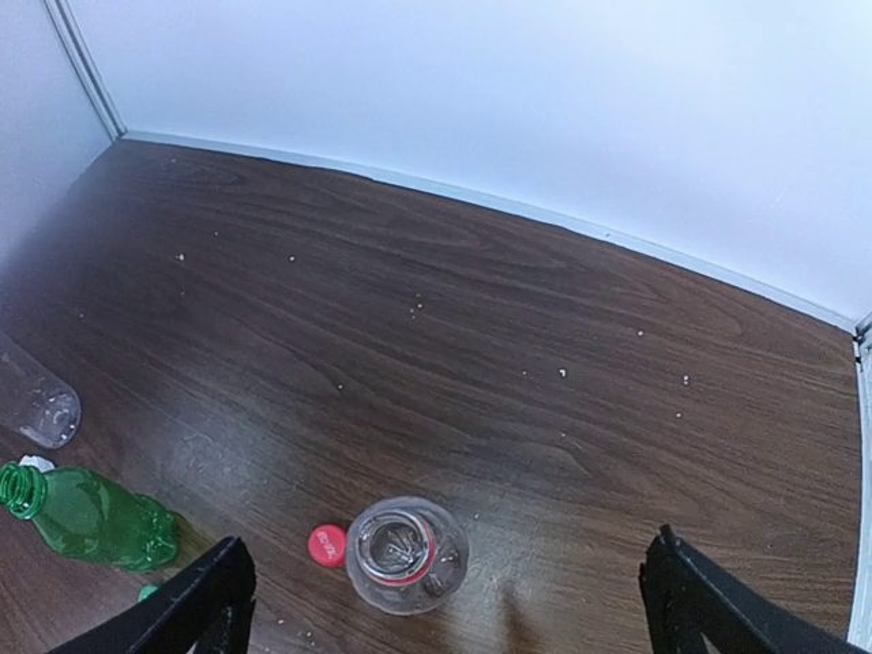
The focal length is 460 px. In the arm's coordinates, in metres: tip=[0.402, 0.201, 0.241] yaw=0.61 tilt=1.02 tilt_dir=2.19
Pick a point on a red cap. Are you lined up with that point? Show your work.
Red cap: pixel (329, 538)
Spot straight below the gripper: (456, 590)
Error right in the picture ≈ -0.089 m
Error up in the picture ≈ 0.037 m
Picture right, in the arm's axes = (cos(yaw), sin(yaw)) = (cos(0.61), sin(0.61)) = (0.820, 0.573)
Picture up, in the arm's axes = (-sin(yaw), cos(yaw)) = (-0.573, 0.820)
Move = error right × picture right + error up × picture up = -0.089 × (0.820, 0.573) + 0.037 × (-0.573, 0.820) = (-0.094, -0.021) m
Target = tip + move = (0.402, 0.201) + (-0.094, -0.021) = (0.308, 0.180) m
Distance to move = √((-0.094)² + (-0.021)²) = 0.096 m
Lined up (within 0.02 m)? 0.096 ≥ 0.02, so no
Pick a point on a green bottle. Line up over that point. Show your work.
Green bottle: pixel (86, 517)
Spot straight below the gripper: (456, 590)
Error right in the picture ≈ -0.216 m
Error up in the picture ≈ 0.016 m
Picture right, in the arm's axes = (cos(yaw), sin(yaw)) = (cos(0.61), sin(0.61)) = (0.820, 0.573)
Picture up, in the arm's axes = (-sin(yaw), cos(yaw)) = (-0.573, 0.820)
Move = error right × picture right + error up × picture up = -0.216 × (0.820, 0.573) + 0.016 × (-0.573, 0.820) = (-0.186, -0.111) m
Target = tip + move = (0.402, 0.201) + (-0.186, -0.111) = (0.216, 0.090) m
Distance to move = √((-0.186)² + (-0.111)²) = 0.217 m
Lined up to begin with (within 0.02 m)? 0.217 ≥ 0.02, so no
